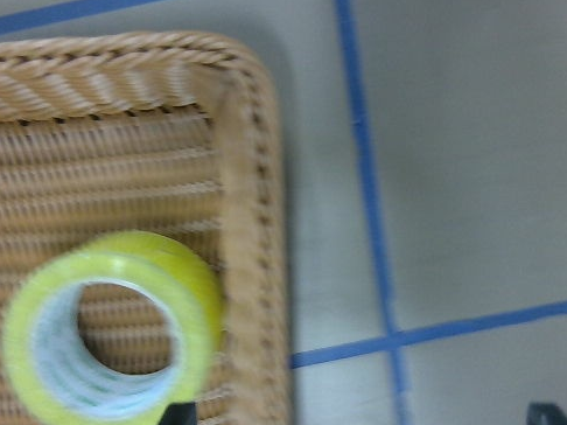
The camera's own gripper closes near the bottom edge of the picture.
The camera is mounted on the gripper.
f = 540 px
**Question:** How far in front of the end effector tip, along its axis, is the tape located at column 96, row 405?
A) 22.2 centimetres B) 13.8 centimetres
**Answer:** B) 13.8 centimetres

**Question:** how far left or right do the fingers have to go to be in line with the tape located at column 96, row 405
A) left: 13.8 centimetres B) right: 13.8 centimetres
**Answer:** A) left: 13.8 centimetres

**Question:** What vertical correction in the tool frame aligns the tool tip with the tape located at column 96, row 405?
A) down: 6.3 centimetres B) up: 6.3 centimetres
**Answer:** A) down: 6.3 centimetres

